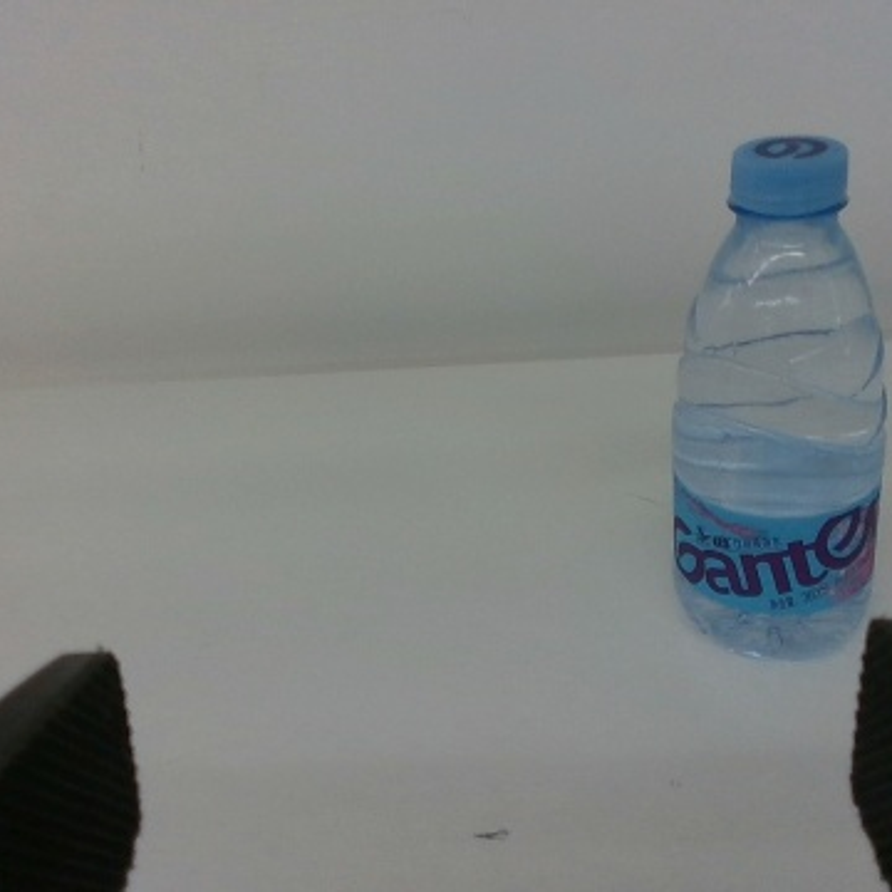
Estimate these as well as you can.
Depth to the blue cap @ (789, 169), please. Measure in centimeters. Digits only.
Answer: 30.5
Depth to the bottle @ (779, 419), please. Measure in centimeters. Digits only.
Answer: 32.7
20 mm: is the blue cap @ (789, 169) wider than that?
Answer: yes
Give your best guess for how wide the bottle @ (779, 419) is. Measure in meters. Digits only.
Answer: 0.060
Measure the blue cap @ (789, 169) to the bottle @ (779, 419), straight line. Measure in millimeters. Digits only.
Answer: 71
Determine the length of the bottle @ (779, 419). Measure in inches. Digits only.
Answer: 6.3
